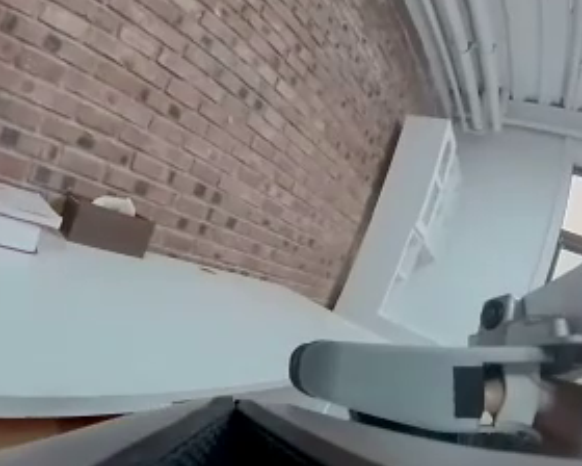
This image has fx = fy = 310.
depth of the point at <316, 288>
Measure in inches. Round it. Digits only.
68
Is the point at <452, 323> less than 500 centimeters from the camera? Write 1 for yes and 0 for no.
1
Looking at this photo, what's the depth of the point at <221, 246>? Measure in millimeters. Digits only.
1091
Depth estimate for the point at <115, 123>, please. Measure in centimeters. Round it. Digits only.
69
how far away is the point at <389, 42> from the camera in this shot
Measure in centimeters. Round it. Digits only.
164
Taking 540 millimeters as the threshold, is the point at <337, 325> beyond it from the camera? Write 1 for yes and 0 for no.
1
